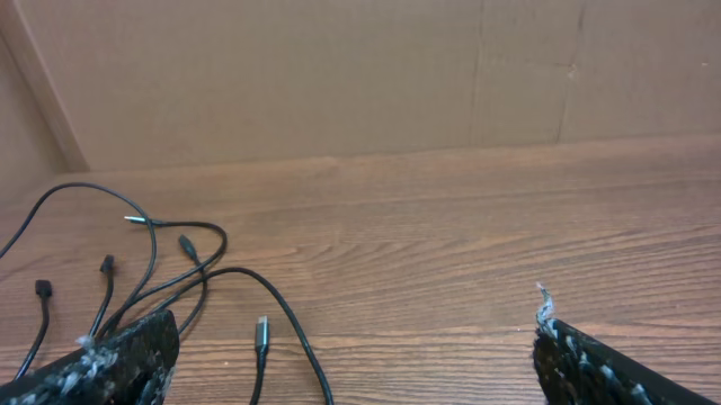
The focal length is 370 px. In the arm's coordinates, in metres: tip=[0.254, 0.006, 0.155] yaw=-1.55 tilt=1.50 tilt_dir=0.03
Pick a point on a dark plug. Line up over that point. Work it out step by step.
Dark plug: at (43, 287)
Going straight down, the gripper lands: below the image
Offset right in the image ≈ -0.337 m
Offset up in the image ≈ 0.211 m
Image right, in the arm's axes = (cos(yaw), sin(yaw)) = (cos(-1.55), sin(-1.55)) = (0.021, -1.000)
Image up, in the arm's axes = (-sin(yaw), cos(yaw)) = (1.000, 0.021)
Move = offset right × image right + offset up × image up = -0.337 × (0.021, -1.000) + 0.211 × (1.000, 0.021) = (0.204, 0.341) m
New position = tip + move = (0.254, 0.006) + (0.204, 0.341) = (0.458, 0.347) m
Length of the move = √(0.204² + 0.341²) = 0.397 m
Lined up to begin with (within 0.02 m)? 0.397 ≥ 0.02, so no
